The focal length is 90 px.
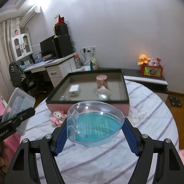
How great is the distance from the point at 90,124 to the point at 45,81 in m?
2.57

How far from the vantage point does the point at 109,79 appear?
0.43 metres

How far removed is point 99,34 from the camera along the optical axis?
3.811 feet

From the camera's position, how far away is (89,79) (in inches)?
17.76

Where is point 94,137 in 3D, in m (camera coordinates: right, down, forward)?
(0.002, 0.054, 0.092)

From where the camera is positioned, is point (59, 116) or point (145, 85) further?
point (145, 85)

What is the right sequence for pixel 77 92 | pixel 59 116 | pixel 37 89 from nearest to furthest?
pixel 59 116 < pixel 77 92 < pixel 37 89

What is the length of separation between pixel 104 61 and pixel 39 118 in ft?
4.39

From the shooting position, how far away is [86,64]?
1.54m

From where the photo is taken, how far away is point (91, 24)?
42.96 inches

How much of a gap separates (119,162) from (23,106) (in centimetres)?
23.8

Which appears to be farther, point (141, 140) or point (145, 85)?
point (145, 85)

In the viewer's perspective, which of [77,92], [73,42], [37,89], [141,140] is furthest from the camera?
[37,89]

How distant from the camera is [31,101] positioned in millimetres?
160

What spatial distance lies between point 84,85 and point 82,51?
1225 mm

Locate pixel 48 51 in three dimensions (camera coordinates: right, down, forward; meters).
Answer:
(-0.878, -0.838, 1.474)

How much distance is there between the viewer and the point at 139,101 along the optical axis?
0.27 meters

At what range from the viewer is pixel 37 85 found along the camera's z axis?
5.398ft

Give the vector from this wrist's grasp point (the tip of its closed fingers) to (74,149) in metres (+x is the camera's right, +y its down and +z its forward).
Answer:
(-0.051, 0.098, 0.052)

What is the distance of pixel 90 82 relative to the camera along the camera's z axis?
1.420 ft

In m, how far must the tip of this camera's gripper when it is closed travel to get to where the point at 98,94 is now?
0.16

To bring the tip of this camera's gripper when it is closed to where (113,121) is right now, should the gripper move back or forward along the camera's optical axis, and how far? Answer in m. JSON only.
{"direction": "back", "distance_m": 0.022}

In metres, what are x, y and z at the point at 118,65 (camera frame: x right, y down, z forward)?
(0.436, -0.442, 1.346)

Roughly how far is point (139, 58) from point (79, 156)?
4.615 ft

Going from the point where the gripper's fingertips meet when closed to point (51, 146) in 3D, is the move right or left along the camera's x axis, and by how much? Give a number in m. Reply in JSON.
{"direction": "left", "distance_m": 0.044}

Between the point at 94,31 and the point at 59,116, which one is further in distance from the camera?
the point at 94,31

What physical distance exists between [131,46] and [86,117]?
4.446 feet
